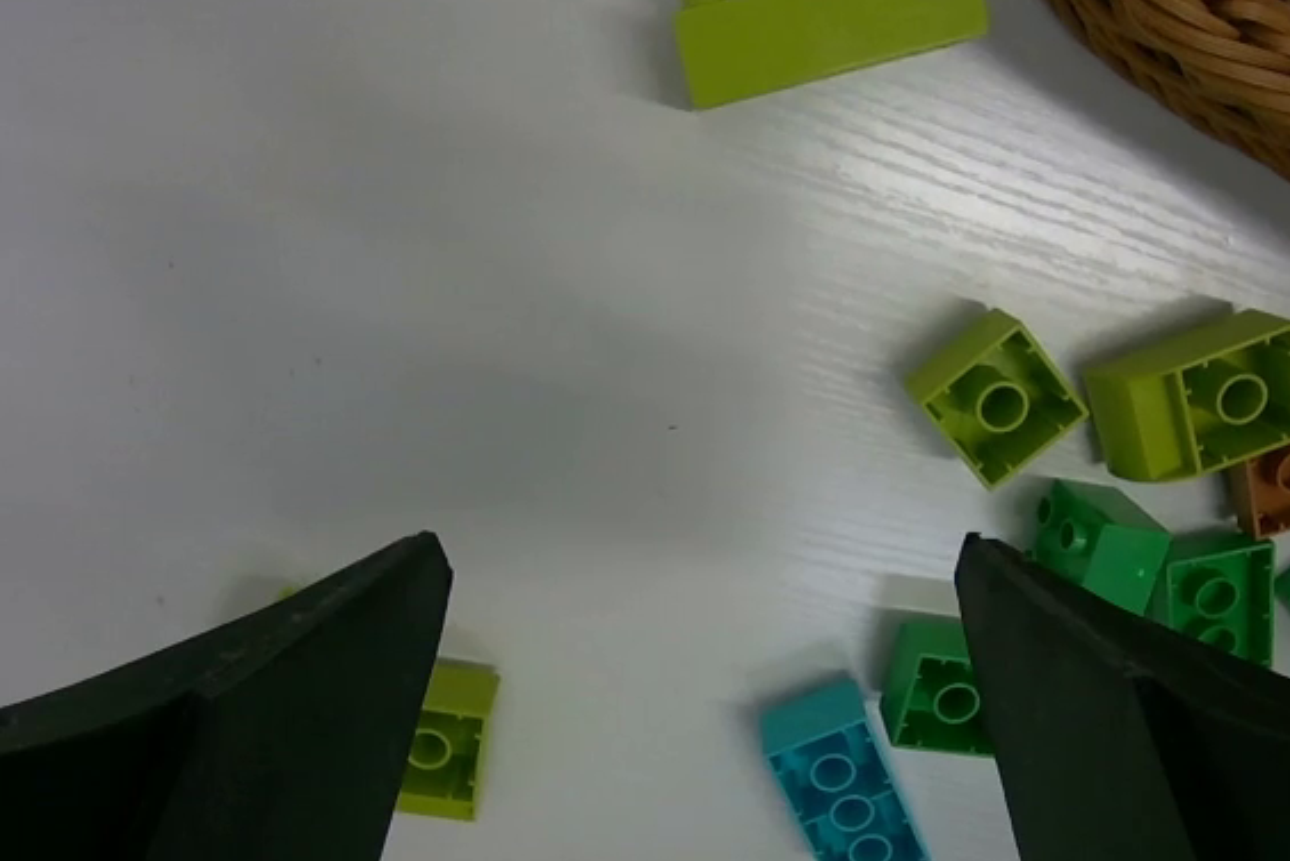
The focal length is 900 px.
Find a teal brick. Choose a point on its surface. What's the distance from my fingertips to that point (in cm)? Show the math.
Where the fingertips would meet: at (698, 553), depth ~ 14.9 cm
Teal brick: at (845, 791), depth ~ 25.9 cm
Ahead = object depth - fingertip depth = 25.9 - 14.9 = 11.0 cm
Right of the fingertips ~ 3.8 cm
Down from the fingertips ~ 8.3 cm
Distance = sqrt(ahead**2 + right**2 + down**2) = sqrt(11.0**2 + 3.8**2 + 8.3**2) = 14.3 cm
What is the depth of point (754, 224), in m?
0.22
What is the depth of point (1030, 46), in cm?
21.2
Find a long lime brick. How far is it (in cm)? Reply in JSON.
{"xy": [834, 21], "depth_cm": 18.1}
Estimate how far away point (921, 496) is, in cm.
24.9
